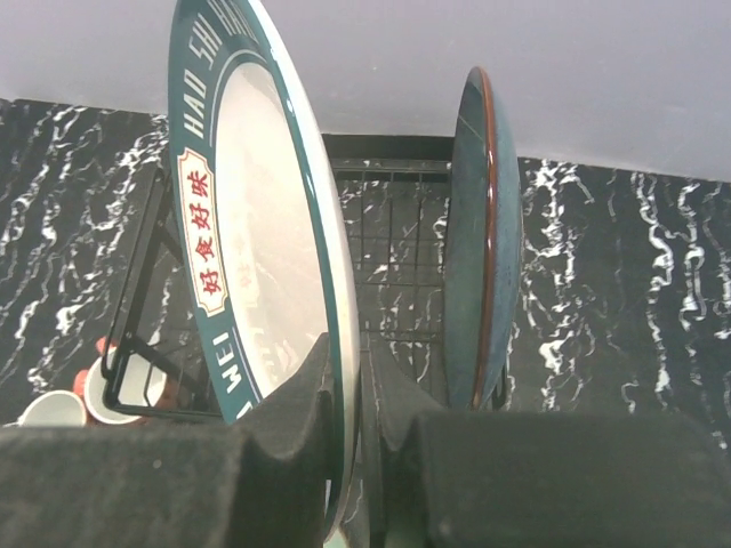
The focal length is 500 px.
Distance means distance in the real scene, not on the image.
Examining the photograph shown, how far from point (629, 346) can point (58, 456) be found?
0.653m

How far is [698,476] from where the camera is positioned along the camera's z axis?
3.2 centimetres

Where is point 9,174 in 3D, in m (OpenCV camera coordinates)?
(-0.537, -0.151, 0.732)

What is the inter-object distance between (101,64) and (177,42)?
629 millimetres

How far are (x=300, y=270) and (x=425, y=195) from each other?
505 mm

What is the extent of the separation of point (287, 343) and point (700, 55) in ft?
1.881

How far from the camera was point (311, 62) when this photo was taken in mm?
637

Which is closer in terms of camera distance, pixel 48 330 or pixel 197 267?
pixel 197 267

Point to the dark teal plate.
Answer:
[478, 252]

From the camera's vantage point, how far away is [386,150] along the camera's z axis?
0.685m

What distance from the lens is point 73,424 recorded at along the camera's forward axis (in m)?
0.484

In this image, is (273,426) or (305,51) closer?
(273,426)

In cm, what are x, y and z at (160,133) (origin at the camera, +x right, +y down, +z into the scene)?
(-31.6, -21.7, 75.7)

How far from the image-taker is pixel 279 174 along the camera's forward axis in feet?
0.673

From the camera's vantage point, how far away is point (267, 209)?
0.221 meters

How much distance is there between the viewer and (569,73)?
0.587 m

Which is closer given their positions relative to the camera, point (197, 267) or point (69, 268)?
point (197, 267)

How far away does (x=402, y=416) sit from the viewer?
8.2 centimetres
